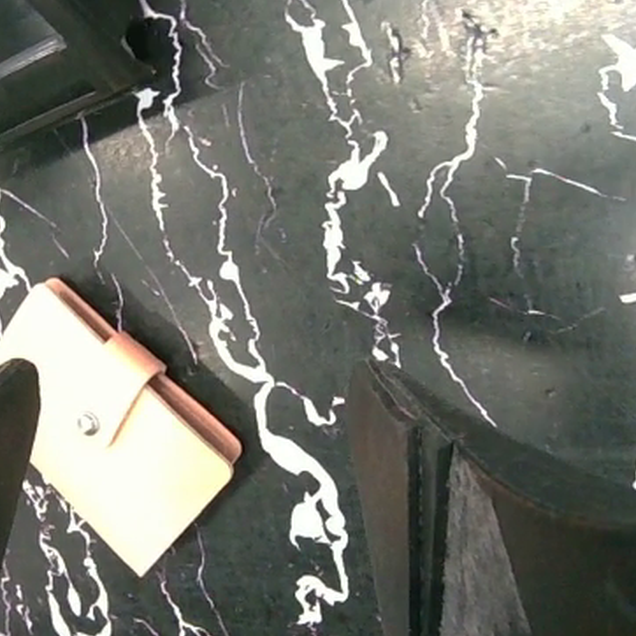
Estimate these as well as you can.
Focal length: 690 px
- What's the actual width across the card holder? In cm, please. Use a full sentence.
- The width of the card holder is 10.3 centimetres.
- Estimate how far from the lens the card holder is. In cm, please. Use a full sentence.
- From the viewpoint of this photo, the card holder is 25.8 centimetres away.
